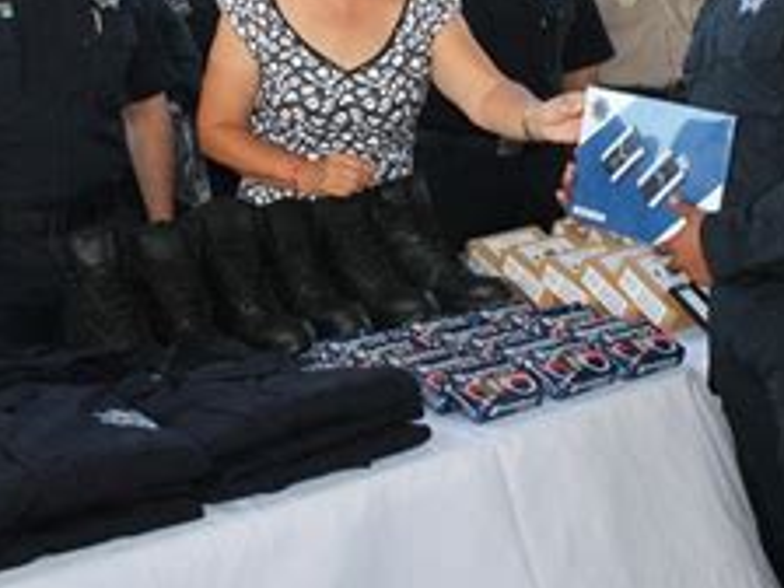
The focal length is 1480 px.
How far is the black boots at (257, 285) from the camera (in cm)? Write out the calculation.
Edge pixels: (213, 200), (281, 350)
Actual size ≈ 26.7 cm
Size in the image = √((281 − 213)² + (350 − 200)²) = 165 px
Distance = focal length × actual size / size in the image = 1480 × 26.7 / 165 = 239.5 cm
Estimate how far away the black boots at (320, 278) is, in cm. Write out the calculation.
Edge pixels: (270, 204), (341, 337)
Actual size ≈ 24.9 cm
Size in the image = √((341 − 270)² + (337 − 204)²) = 151 px
Distance = focal length × actual size / size in the image = 1480 × 24.9 / 151 = 244.1 cm
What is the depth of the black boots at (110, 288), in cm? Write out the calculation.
Edge pixels: (92, 226), (124, 350)
Actual size ≈ 20.0 cm
Size in the image = √((124 − 92)² + (350 − 226)²) = 128 px
Distance = focal length × actual size / size in the image = 1480 × 20.0 / 128 = 231.2 cm
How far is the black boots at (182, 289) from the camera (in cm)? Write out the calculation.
Edge pixels: (154, 223), (194, 342)
Actual size ≈ 19.9 cm
Size in the image = √((194 − 154)² + (342 − 223)²) = 126 px
Distance = focal length × actual size / size in the image = 1480 × 19.9 / 126 = 233.7 cm
